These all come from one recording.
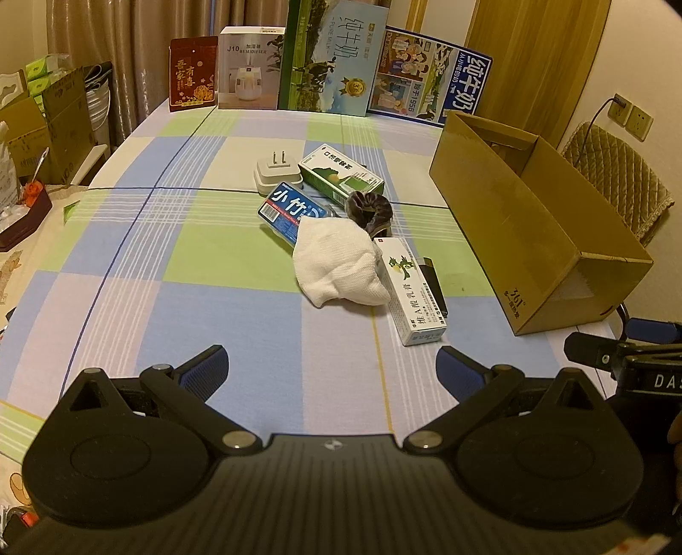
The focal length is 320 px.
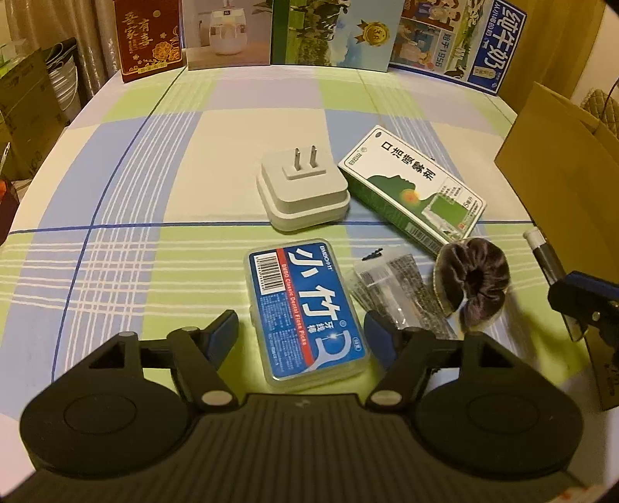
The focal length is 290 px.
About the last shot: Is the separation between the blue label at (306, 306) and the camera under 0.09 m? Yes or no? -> no
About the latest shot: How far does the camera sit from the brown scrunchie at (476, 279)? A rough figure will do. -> approximately 0.17 m
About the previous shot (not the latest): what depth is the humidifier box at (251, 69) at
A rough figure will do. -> approximately 0.54 m
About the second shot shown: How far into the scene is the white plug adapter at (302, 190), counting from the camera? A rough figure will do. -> approximately 0.20 m
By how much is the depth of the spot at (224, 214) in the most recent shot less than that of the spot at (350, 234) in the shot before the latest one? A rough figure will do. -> 0.07 m
